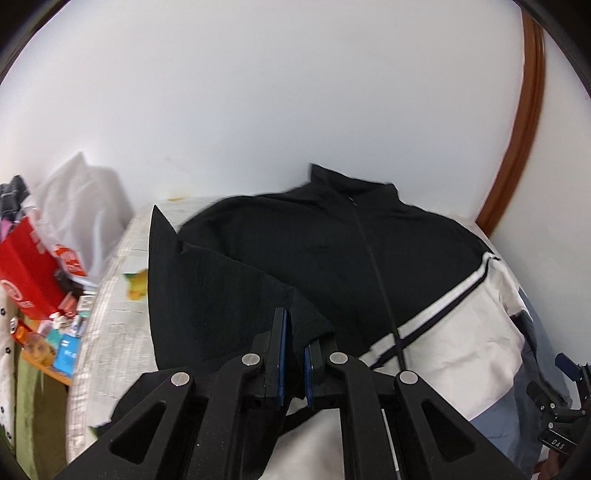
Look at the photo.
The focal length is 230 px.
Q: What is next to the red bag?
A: A white plastic bag is next to the red bag.
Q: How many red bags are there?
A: One red bag.
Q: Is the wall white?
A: Yes, it's white.
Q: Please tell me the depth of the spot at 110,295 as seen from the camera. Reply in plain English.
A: I'd say 246 mm.
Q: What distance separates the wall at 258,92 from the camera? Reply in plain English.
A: The wall at 258,92 sits about 302 mm away.
